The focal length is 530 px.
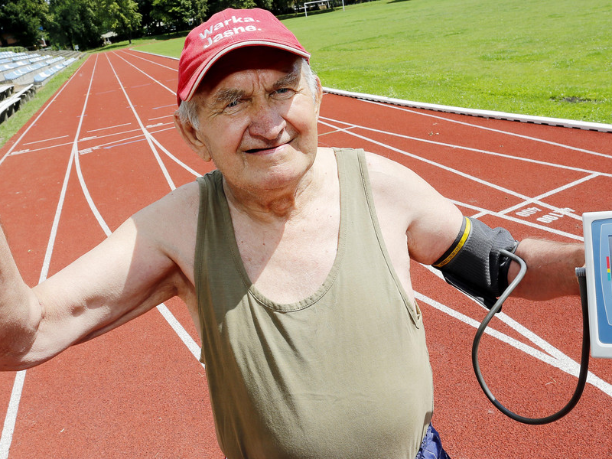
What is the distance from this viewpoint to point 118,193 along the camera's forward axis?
7955 millimetres

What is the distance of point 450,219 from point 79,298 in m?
1.00

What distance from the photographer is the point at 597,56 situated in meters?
13.0

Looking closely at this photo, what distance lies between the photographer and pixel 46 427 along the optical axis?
3449mm

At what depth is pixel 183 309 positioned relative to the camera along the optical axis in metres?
4.58

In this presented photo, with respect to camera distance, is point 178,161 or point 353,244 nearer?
point 353,244

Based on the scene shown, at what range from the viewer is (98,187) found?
27.5 feet

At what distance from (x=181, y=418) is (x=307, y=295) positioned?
248cm

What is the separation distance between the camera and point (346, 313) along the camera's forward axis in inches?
48.3

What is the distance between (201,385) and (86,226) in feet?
12.9

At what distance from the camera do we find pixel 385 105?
11.2 m

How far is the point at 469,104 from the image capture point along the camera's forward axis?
33.6 feet

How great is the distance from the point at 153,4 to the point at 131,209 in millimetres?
64203

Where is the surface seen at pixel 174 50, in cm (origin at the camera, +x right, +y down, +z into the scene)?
(-938, -1275, 3754)

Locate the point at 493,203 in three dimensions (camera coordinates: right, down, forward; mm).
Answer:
(2054, -280, 5871)

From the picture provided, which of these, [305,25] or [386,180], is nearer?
[386,180]

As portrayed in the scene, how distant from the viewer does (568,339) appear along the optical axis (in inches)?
143

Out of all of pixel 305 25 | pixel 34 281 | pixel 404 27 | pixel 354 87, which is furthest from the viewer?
pixel 305 25

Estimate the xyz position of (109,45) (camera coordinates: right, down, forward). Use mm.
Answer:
(-25831, -24197, 68927)

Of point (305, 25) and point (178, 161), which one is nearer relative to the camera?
point (178, 161)

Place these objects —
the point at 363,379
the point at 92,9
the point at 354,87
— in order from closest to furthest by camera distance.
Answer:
the point at 363,379 < the point at 354,87 < the point at 92,9

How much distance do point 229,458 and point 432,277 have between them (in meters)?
3.49

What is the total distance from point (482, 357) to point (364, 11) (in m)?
44.7
